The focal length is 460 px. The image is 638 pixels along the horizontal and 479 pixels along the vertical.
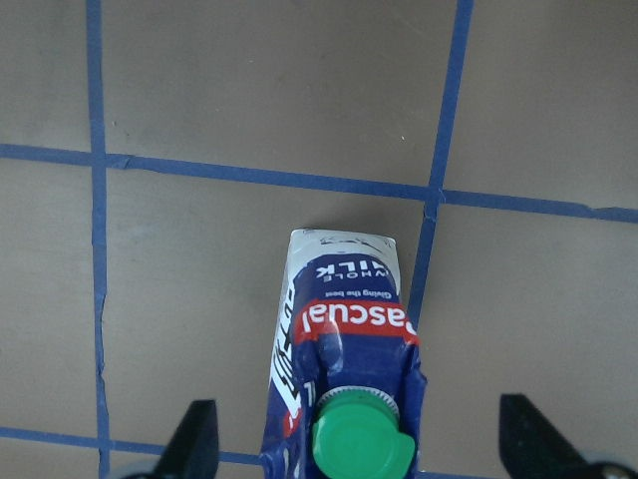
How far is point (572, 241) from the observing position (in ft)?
1.092

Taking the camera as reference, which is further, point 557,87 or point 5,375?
point 5,375

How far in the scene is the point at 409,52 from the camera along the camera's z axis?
0.302 metres

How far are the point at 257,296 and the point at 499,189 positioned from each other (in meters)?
0.191

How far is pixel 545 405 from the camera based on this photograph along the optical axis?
14.51 inches

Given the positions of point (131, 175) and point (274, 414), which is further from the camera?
point (131, 175)

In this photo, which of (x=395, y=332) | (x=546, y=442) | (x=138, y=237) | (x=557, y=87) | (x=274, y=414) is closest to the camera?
(x=546, y=442)

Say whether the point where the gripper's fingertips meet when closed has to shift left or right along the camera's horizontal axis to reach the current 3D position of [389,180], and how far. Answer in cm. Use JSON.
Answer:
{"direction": "right", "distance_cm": 3.6}

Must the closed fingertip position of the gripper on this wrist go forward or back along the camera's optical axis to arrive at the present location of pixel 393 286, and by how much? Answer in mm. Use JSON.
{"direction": "forward", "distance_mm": 33}

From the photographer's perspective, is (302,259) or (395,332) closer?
(395,332)

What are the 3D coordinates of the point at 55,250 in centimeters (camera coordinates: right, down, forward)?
(-19.7, 0.8, 34.4)

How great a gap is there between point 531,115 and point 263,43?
0.605 ft

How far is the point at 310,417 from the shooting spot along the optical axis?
0.162 meters

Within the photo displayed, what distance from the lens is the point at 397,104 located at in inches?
12.23

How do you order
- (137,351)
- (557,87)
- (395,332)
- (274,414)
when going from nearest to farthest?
(395,332) < (274,414) < (557,87) < (137,351)

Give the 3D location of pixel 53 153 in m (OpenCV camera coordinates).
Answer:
(-0.188, -0.061, 0.325)

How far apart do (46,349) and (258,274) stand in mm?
183

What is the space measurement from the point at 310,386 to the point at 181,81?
23.4 cm

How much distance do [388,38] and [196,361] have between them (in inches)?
10.82

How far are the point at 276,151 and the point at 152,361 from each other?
194 millimetres

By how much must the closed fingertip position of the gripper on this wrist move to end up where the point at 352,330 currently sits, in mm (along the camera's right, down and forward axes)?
(0, -24, 12)

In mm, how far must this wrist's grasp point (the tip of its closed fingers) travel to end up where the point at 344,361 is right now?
16

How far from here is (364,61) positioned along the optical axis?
0.997ft

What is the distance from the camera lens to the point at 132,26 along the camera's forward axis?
30.2 centimetres

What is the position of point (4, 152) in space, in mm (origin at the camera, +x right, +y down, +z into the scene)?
(-223, -62, 326)

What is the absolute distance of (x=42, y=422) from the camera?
384 mm

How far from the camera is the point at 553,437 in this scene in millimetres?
117
